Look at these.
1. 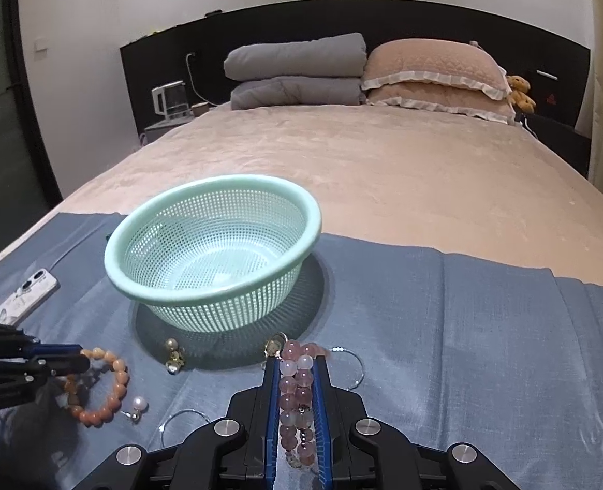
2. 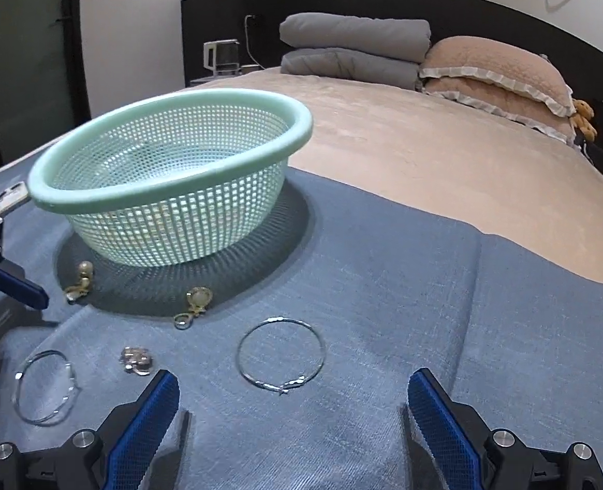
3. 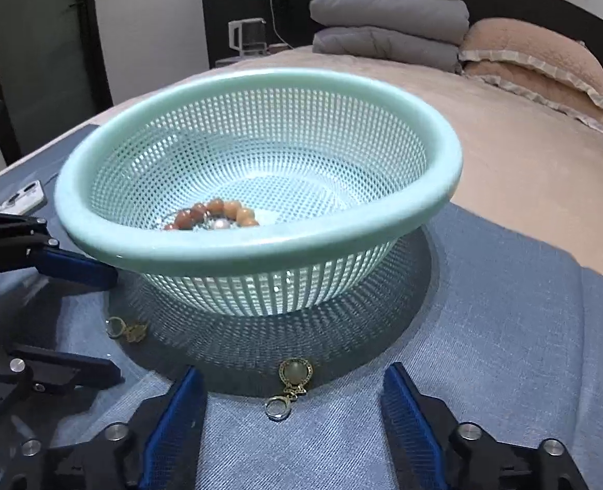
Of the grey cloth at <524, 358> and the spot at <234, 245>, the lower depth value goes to the spot at <234, 245>.
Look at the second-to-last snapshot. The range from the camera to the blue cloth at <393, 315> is 166 mm.
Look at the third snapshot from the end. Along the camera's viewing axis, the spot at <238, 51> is 1259 mm out.
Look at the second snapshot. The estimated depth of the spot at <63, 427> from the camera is 97 mm.
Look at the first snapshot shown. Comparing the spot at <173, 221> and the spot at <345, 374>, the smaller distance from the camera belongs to the spot at <345, 374>.
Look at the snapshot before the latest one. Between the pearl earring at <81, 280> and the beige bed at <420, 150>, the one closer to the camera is the pearl earring.
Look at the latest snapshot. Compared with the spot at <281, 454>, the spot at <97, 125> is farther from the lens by 391 mm.
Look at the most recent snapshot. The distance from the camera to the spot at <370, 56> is 1079 mm.
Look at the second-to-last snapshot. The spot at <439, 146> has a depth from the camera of 438 mm.
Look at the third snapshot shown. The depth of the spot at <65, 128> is 1255 mm.
